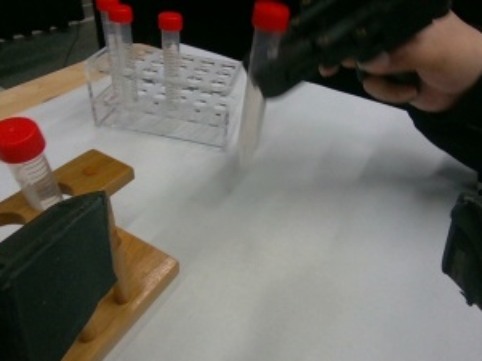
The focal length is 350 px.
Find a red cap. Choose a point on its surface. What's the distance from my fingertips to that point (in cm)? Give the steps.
Where the fingertips would meet: pixel (274, 216), depth ≈ 11.4 cm
Red cap: pixel (15, 135), depth ≈ 15.2 cm
Forward = object depth − fingertip depth = 15.2 − 11.4 = 3.8 cm
Right of the fingertips ≈ -11.0 cm
Down from the fingertips ≈ -3.3 cm
Straight-line distance = √(forward² + right² + down²) = √(3.8² + (-11.0)² + (-3.3)²) = 12.1 cm
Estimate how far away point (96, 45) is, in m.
2.11
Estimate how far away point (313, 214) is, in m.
0.33
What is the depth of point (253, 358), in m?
0.22
